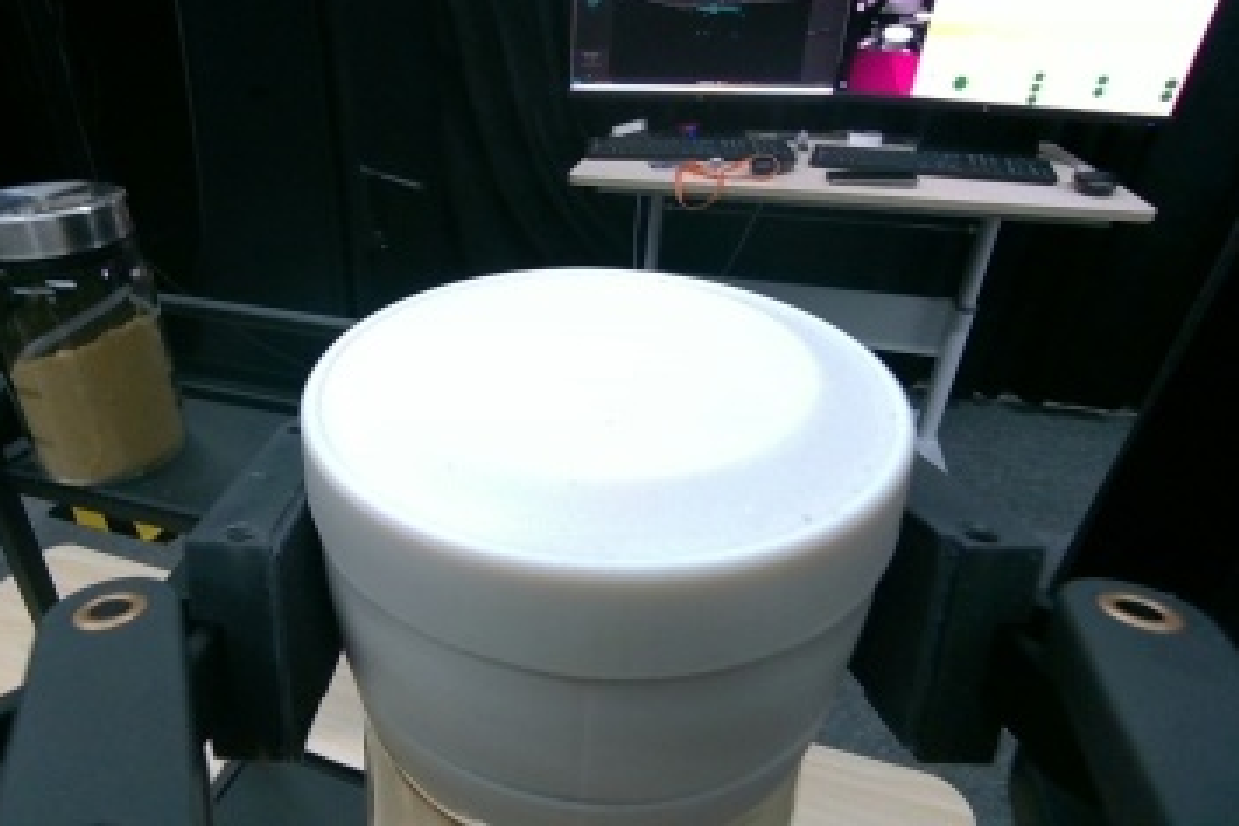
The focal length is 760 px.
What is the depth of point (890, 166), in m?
1.548
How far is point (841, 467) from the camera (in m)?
0.062
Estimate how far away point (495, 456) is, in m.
0.063
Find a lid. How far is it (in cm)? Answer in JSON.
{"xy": [40, 222], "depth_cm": 24.7}
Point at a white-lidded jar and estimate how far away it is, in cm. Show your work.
Location: (607, 442)
Edges: (327, 546), (890, 546)
Apparent size = 890 − 327 = 563 px
Actual size ≈ 4.7 cm
Distance from the camera = focal length × actual size / apparent size = 760 × 4.7 / 563 = 6.3 cm
